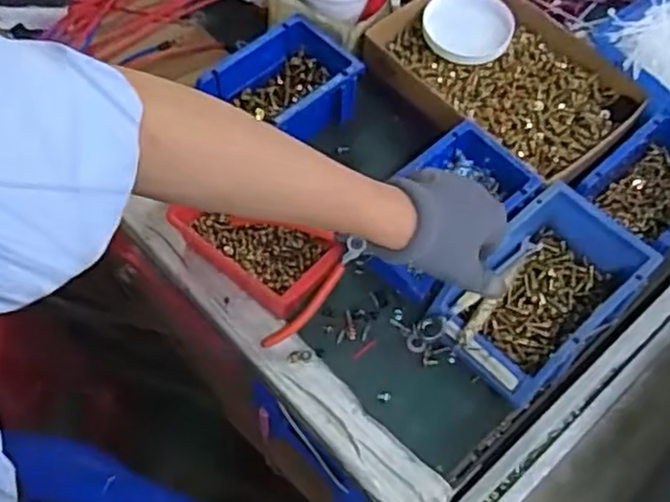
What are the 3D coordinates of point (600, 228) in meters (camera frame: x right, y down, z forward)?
(0.248, -0.021, 0.622)

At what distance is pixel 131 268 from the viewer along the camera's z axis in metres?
1.084

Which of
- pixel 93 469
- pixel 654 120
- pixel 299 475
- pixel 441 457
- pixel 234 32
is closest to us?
pixel 93 469

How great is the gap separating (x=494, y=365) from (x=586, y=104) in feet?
1.057

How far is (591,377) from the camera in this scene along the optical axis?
24.95 inches

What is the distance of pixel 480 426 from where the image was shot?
0.585 metres

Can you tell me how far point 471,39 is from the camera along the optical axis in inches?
29.23

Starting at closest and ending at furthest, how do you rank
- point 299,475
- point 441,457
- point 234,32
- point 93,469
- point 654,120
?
point 93,469 < point 441,457 < point 654,120 < point 234,32 < point 299,475

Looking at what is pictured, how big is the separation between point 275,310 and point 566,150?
339mm

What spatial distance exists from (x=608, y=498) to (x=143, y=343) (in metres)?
0.693

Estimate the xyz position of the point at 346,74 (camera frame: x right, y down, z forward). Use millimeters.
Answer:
(12, -177, 700)

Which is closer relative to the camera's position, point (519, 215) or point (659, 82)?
point (519, 215)

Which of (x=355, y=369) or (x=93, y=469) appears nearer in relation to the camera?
(x=93, y=469)

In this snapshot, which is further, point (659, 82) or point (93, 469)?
point (659, 82)

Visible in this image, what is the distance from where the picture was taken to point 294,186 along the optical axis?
0.454 meters

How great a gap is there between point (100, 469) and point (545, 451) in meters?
0.383

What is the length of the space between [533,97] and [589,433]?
359 mm

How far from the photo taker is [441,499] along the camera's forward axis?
0.553 m

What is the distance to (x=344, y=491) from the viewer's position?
796 millimetres

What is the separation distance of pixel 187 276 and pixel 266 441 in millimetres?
399

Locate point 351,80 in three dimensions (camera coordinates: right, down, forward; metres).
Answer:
(0.018, -0.173, 0.709)

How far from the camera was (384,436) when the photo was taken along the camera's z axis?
1.902 ft

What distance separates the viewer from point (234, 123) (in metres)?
0.431
